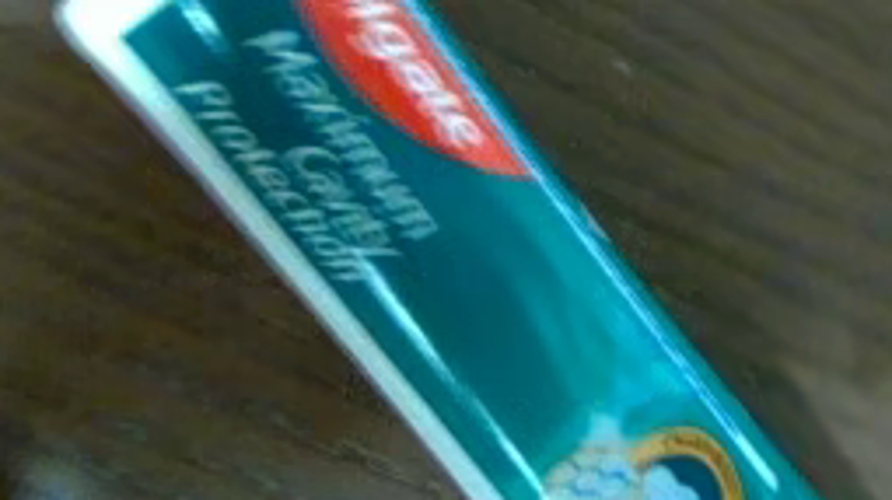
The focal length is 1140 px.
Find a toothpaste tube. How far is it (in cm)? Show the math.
Location: (253, 22)
Endpoints: (323, 321), (536, 156)
Size in pixels = sqrt((536 - 323)**2 + (321 - 156)**2) = 269 px
True size ~ 1.9 cm
Depth = focal length * true size / size in pixels = 1140 * 1.9 / 269 = 8.1 cm
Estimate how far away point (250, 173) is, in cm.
7.8
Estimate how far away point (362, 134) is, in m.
0.078
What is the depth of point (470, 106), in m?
0.080
